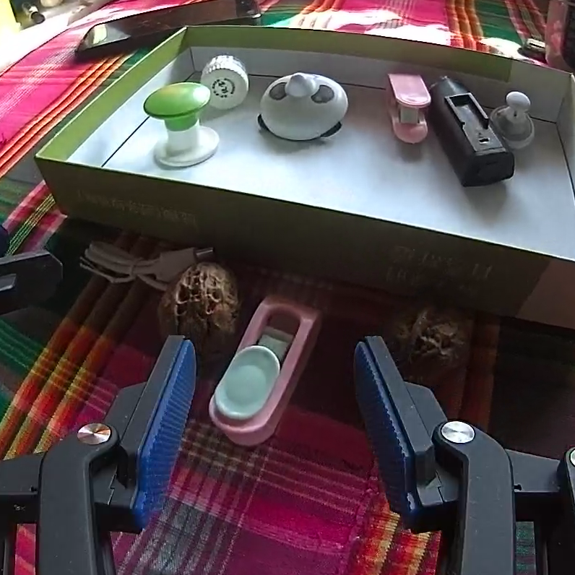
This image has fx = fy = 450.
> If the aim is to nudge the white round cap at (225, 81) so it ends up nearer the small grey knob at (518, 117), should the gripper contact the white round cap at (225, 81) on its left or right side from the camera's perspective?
Left
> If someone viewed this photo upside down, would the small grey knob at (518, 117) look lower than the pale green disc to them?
Yes
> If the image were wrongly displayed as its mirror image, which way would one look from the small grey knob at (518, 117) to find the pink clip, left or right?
Right
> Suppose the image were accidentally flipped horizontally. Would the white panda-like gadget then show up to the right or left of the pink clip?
Right
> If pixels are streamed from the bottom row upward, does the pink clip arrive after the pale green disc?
Yes
